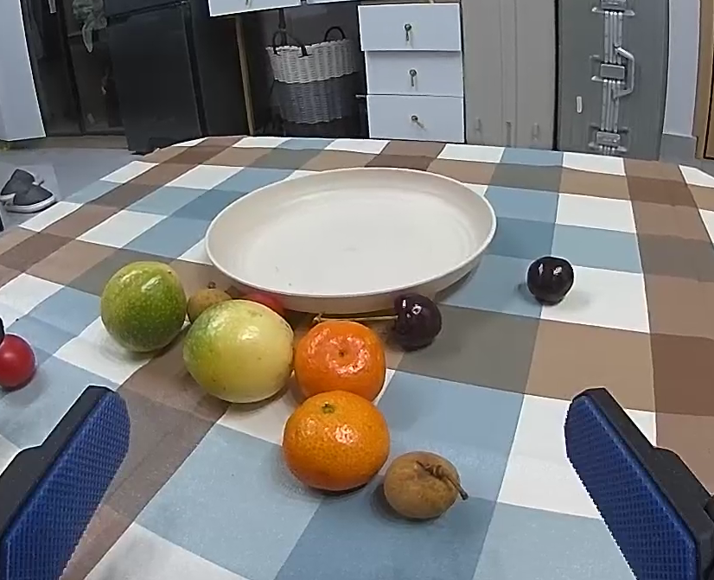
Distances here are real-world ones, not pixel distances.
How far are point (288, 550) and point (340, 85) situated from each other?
1912 mm

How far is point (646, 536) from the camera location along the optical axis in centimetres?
7.1

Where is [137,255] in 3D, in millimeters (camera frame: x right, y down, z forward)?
(-179, -26, 406)

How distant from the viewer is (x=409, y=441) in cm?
22.6

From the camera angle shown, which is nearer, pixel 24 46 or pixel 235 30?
pixel 235 30

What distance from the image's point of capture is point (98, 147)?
8.312ft

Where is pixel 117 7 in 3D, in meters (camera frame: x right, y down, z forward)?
(-1.079, -1.248, 1.955)

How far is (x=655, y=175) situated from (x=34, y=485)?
0.55m

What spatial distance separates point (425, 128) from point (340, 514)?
171.0 cm

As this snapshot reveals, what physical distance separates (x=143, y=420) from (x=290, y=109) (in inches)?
73.51

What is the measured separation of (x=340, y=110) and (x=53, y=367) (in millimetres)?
1812

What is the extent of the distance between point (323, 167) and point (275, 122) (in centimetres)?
169.2

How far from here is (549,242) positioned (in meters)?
0.37

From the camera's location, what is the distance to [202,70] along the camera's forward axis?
6.422ft

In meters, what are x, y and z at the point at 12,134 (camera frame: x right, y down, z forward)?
(-2.263, -0.977, 2.837)

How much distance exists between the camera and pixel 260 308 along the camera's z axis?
244mm

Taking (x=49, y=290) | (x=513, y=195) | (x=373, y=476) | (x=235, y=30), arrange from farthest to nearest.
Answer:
1. (x=235, y=30)
2. (x=513, y=195)
3. (x=49, y=290)
4. (x=373, y=476)

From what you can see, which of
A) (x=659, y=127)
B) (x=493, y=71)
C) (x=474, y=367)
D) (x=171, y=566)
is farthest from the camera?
(x=493, y=71)

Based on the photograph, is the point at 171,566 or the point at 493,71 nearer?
the point at 171,566

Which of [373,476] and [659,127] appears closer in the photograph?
[373,476]

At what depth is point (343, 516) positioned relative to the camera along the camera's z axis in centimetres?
19.5

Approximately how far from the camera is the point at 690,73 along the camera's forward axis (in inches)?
64.66

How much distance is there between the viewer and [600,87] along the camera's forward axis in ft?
4.59
